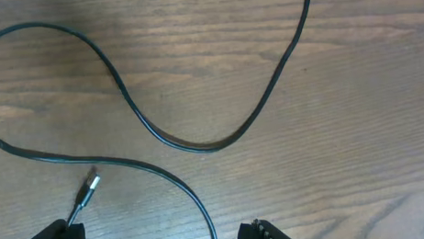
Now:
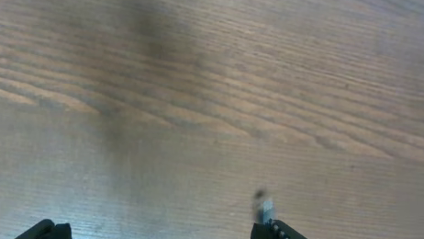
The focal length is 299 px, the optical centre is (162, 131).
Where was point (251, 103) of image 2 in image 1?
[184, 44]
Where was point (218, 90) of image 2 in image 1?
[146, 43]
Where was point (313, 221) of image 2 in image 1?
[284, 135]
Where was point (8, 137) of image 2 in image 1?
out of view
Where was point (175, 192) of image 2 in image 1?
[139, 159]
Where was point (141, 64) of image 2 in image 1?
[58, 47]
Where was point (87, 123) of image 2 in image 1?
[26, 126]
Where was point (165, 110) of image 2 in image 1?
[99, 83]
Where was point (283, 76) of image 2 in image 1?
[206, 6]
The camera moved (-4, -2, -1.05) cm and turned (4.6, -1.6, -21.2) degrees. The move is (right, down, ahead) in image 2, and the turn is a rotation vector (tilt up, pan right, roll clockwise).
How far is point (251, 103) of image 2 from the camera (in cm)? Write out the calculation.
In image 1: (184, 44)
Lens distortion: small
Corrected for the turn = (184, 44) rotated by (-4.6, 1.6, 21.2) degrees = (217, 84)
Disparity in x = 217 - 251 = -34 px
Pixels from centre = 217 - 162 = 55 px
Depth = (focal length * move right - pixels from centre * move ahead) / disparity = (299 * (-4) - 55 * (-1.05)) / (-34) = (-1196 - (-57.75)) / (-34) = -1138.25 / (-34) = 33.5 cm
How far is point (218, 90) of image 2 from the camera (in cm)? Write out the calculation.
In image 1: (146, 43)
Lens distortion: small
Corrected for the turn = (146, 43) rotated by (-4.6, 1.6, 21.2) degrees = (182, 70)
Disparity in x = 182 - 218 = -36 px
Pixels from centre = 182 - 162 = 20 px
Depth = (focal length * move right - pixels from centre * move ahead) / disparity = (299 * (-4) - 20 * (-1.05)) / (-36) = (-1196 - (-21)) / (-36) = -1175 / (-36) = 32.6 cm
